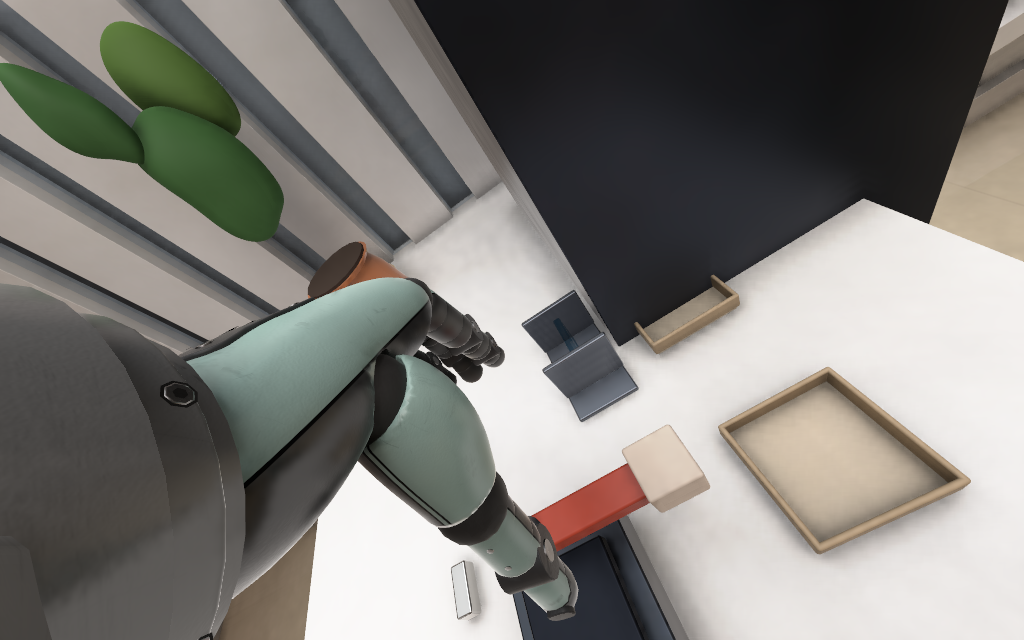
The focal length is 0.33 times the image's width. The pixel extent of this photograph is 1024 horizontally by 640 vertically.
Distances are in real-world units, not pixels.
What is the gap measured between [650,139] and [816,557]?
29.3 centimetres

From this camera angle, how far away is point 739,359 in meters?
0.32

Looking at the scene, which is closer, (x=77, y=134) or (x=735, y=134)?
(x=735, y=134)

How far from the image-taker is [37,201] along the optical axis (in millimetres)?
578

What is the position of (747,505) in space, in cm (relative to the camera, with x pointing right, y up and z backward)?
(17.0, -13.4, -26.4)

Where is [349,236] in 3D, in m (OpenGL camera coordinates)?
(-0.332, 0.171, -0.747)

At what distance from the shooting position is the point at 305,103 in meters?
0.59

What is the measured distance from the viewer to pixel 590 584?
0.24 metres

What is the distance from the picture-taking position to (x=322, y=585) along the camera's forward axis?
16.20 inches

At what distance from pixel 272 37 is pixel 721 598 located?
82.4cm

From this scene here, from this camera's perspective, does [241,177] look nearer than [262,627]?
Yes

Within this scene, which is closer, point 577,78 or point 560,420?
point 577,78

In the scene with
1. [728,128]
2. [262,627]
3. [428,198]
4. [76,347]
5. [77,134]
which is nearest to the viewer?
[76,347]

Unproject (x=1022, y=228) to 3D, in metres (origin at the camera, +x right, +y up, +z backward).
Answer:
(1.222, 0.219, -0.876)

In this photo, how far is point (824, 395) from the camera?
274 mm

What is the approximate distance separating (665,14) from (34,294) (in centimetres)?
27.8

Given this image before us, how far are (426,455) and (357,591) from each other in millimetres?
416

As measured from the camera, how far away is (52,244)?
61.9cm

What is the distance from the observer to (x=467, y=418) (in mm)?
95

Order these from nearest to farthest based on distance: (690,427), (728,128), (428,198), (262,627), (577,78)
1. (577,78)
2. (728,128)
3. (690,427)
4. (428,198)
5. (262,627)

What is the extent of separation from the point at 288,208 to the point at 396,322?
729mm

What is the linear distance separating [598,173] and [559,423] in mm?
242

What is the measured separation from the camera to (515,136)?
22.8cm
